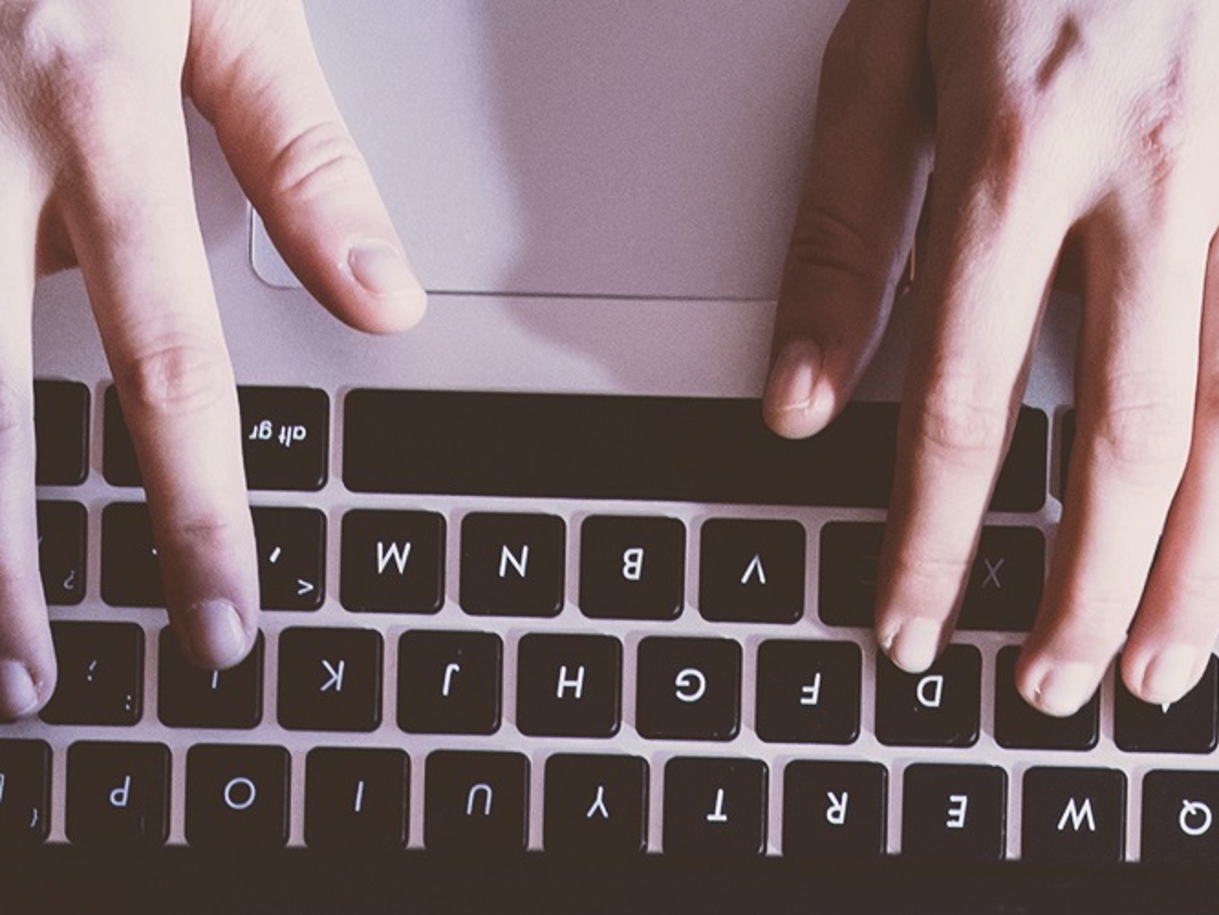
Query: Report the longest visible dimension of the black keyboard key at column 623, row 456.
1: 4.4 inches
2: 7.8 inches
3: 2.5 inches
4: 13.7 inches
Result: 1
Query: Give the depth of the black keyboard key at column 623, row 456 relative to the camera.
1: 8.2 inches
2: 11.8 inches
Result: 2
